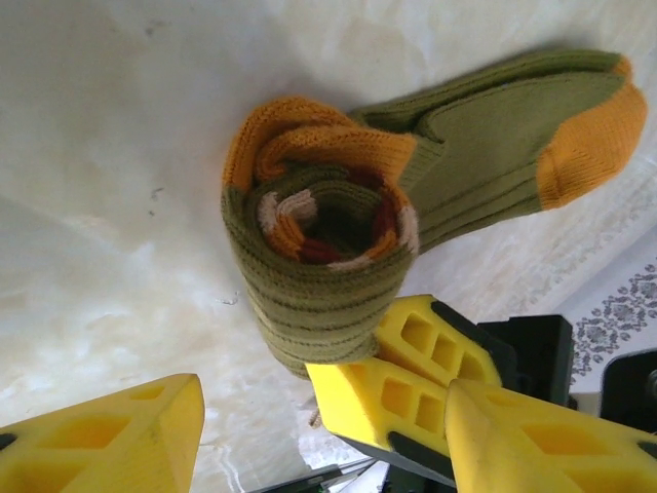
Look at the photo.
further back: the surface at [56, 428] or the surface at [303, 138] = surface at [303, 138]
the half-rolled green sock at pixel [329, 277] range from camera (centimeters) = 9.7
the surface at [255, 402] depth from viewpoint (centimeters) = 22.3
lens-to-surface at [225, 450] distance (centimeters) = 25.0
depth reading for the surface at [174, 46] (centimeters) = 7.6
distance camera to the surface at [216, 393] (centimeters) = 18.9
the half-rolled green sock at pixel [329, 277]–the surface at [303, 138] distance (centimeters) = 3.3
